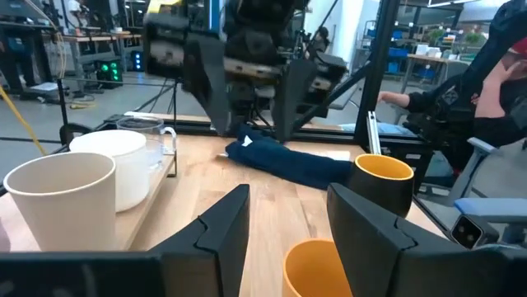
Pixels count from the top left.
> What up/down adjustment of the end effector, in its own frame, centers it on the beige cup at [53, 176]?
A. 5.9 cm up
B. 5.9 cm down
B
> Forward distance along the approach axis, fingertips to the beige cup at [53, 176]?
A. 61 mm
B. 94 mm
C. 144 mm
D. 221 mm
C
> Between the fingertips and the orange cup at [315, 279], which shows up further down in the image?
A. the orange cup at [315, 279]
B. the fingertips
A
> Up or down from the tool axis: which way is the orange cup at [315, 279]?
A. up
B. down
B
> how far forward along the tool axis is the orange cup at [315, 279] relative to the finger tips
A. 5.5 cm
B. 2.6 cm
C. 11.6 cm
C
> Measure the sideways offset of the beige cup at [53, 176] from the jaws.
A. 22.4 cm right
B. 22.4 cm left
B
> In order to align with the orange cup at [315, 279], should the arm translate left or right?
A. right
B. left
A
